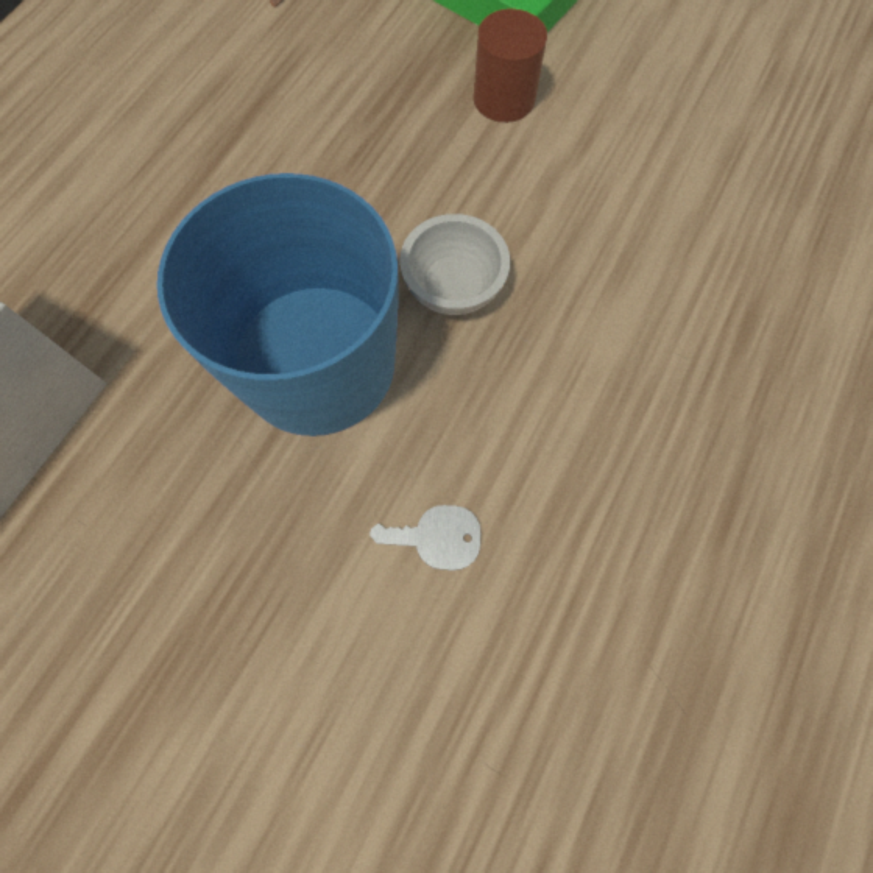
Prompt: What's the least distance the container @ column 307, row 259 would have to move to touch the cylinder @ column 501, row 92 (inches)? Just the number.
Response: 5.1

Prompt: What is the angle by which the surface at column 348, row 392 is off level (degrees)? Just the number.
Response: 86

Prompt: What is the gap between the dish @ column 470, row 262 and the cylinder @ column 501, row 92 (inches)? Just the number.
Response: 3.2

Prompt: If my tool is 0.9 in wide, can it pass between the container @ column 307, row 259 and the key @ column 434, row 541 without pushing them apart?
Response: yep

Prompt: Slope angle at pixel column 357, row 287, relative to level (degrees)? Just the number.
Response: 84

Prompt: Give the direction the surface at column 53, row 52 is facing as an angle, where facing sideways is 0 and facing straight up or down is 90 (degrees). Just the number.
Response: 90

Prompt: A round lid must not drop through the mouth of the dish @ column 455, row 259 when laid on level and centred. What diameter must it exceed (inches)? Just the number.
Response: 1.7

